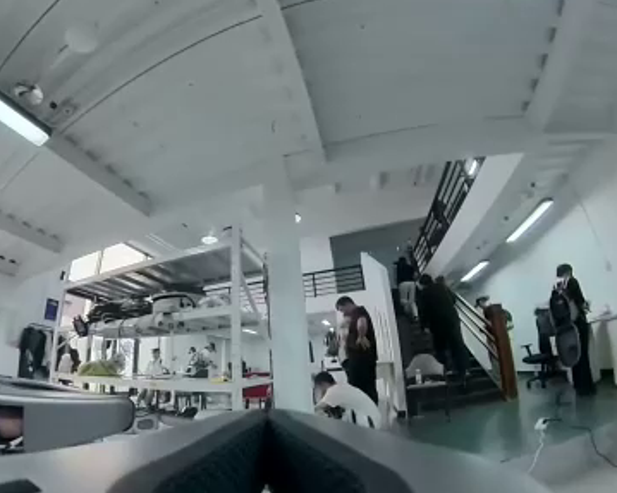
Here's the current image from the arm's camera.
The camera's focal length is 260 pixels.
Kindly provide the distance between pixel column 239, row 375 and pixel column 122, row 292. Use feet.
=> About 4.9 feet
Pixel column 140, row 419 is it farther from camera than pixel column 148, row 165? (Y/N)
=> N
Estimate the distance that separates pixel column 140, row 322 and pixel column 105, row 71. Use feet.
=> About 5.1 feet
